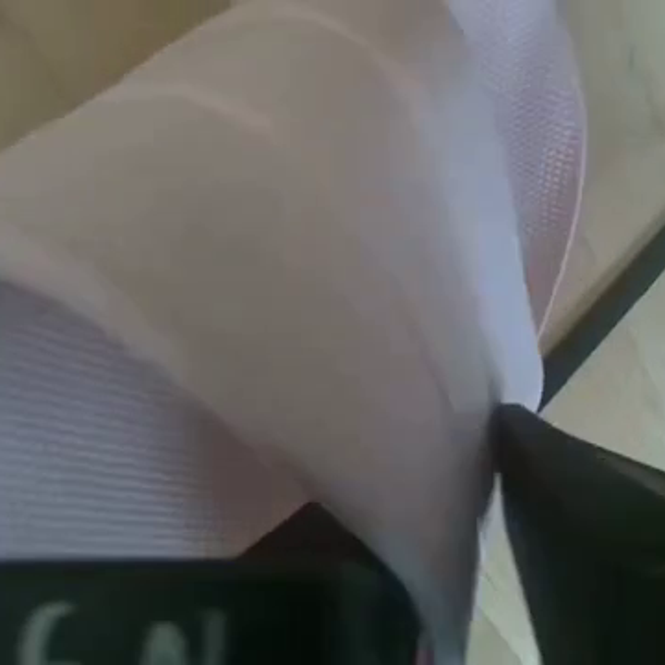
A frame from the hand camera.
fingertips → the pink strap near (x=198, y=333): 0.052 metres.
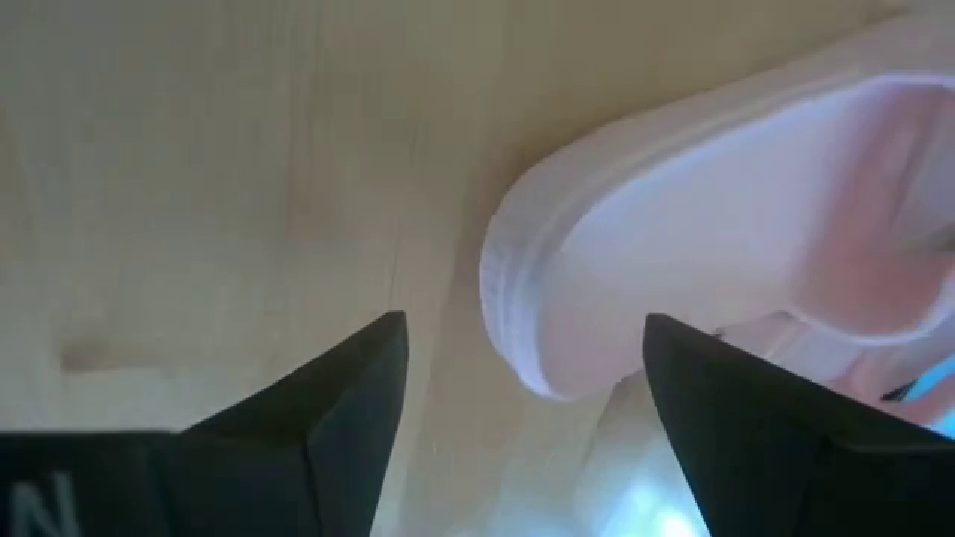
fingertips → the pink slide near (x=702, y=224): 0.086 metres.
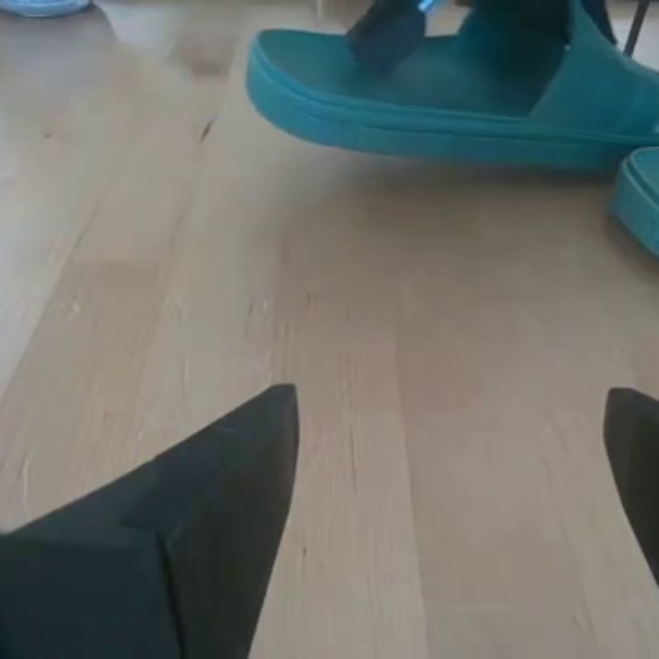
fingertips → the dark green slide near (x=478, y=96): 0.228 metres.
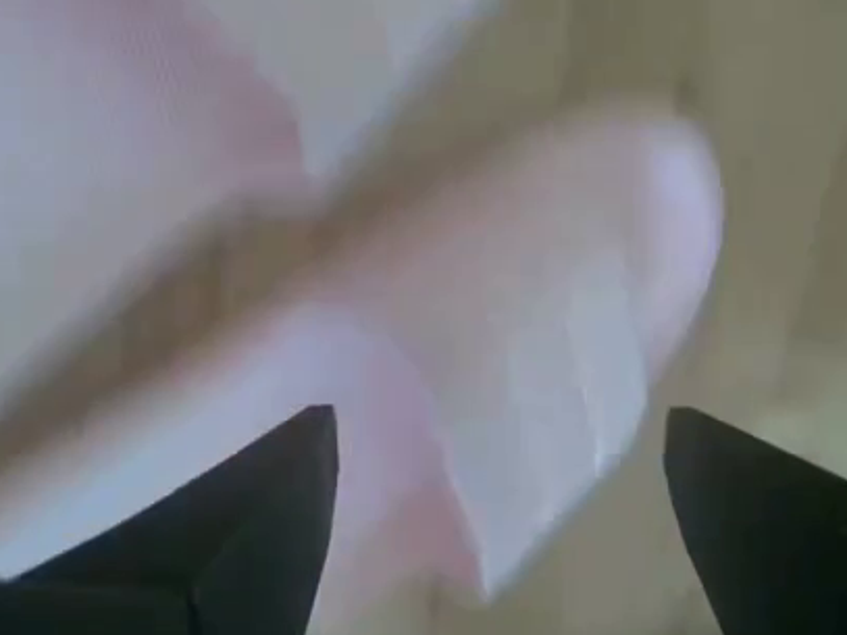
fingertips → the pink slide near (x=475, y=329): 0.113 metres.
